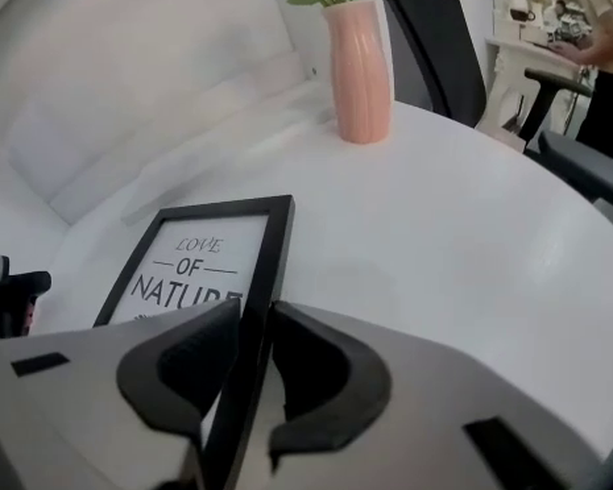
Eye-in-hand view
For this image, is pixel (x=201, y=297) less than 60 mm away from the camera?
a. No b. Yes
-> a
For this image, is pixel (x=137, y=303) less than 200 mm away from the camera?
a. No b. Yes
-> b
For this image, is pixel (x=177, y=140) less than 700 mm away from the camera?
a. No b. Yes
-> b
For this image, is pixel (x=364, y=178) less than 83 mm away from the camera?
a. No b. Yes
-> a
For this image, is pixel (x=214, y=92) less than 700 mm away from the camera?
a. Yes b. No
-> a
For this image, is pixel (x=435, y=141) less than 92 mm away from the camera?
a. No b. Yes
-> a
